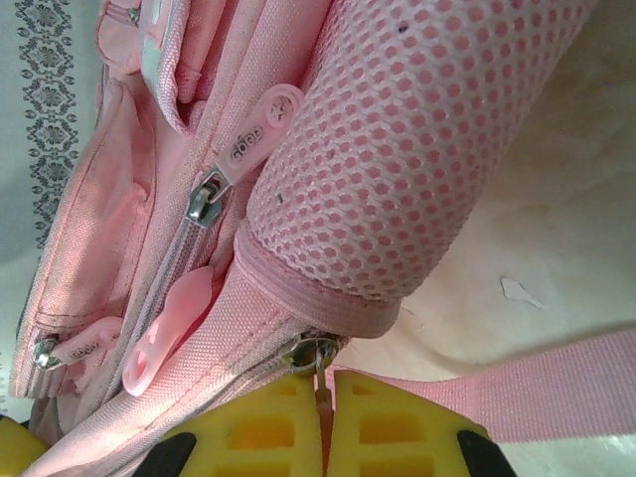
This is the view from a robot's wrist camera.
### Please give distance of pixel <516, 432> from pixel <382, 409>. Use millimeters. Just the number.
93

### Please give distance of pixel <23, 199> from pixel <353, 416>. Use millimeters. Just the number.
750

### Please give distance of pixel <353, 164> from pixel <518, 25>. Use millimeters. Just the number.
37

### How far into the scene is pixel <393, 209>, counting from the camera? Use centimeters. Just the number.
7.8

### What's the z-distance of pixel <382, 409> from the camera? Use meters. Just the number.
0.071

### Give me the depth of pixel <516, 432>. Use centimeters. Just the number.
13.5

